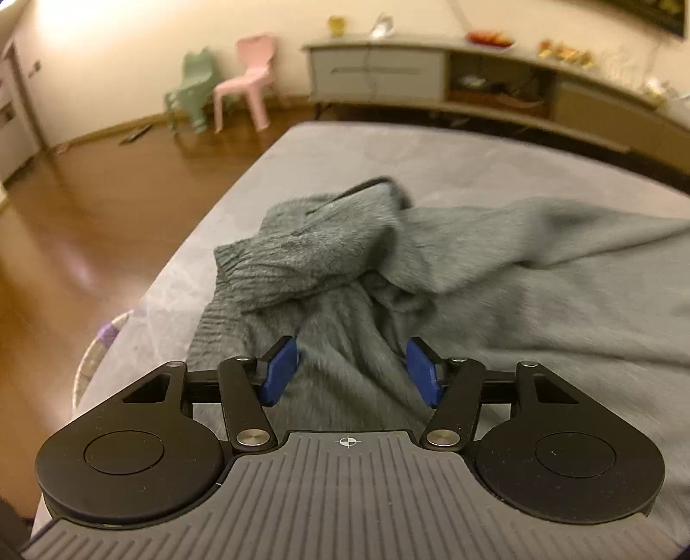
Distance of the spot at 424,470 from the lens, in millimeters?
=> 54 mm.
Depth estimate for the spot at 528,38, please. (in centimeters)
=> 112.6 cm.
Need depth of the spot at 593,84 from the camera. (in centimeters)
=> 94.4 cm.
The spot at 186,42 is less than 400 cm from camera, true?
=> Yes.
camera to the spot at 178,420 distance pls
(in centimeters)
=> 6.2 cm.
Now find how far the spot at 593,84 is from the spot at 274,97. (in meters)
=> 1.919 m.
